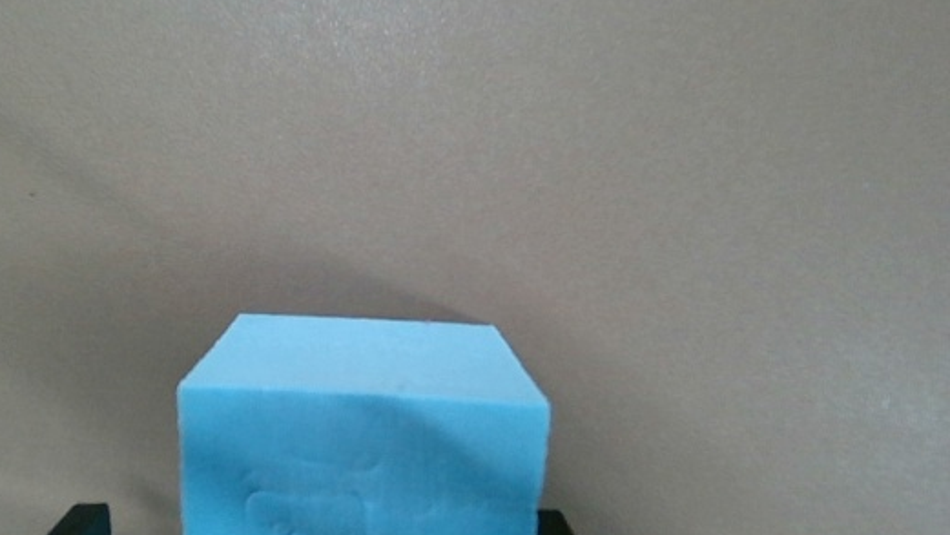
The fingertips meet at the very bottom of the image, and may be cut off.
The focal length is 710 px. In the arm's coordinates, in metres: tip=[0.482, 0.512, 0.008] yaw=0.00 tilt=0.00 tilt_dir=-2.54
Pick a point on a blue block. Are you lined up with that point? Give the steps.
Blue block: at (361, 510)
Spot straight below the gripper: (324, 523)
Offset right in the image ≈ 0.009 m
Offset up in the image ≈ 0.026 m
Image right, in the arm's axes = (cos(yaw), sin(yaw)) = (cos(0.00), sin(0.00)) = (1.000, 0.000)
Image up, in the arm's axes = (-sin(yaw), cos(yaw)) = (0.000, 1.000)
Move = offset right * image right + offset up * image up = 0.009 * (1.000, 0.000) + 0.026 * (0.000, 1.000) = (0.009, 0.026) m
New position = tip + move = (0.482, 0.512) + (0.009, 0.026) = (0.491, 0.538) m
Distance to move = sqrt(0.009^2 + 0.026^2) = 0.028 m
Lined up (within 0.02 m)? 0.028 >= 0.02, so no
